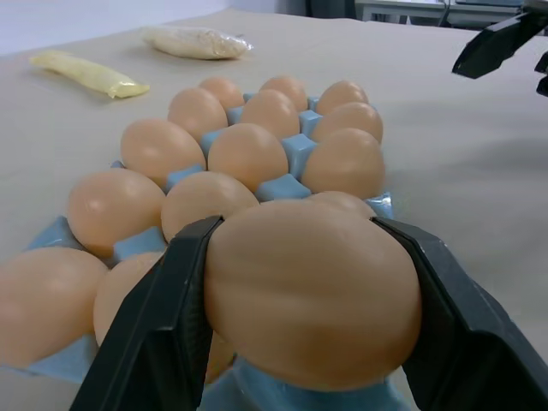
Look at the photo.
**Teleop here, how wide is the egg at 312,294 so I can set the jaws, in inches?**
1.7 in

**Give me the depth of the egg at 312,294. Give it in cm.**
6.5 cm

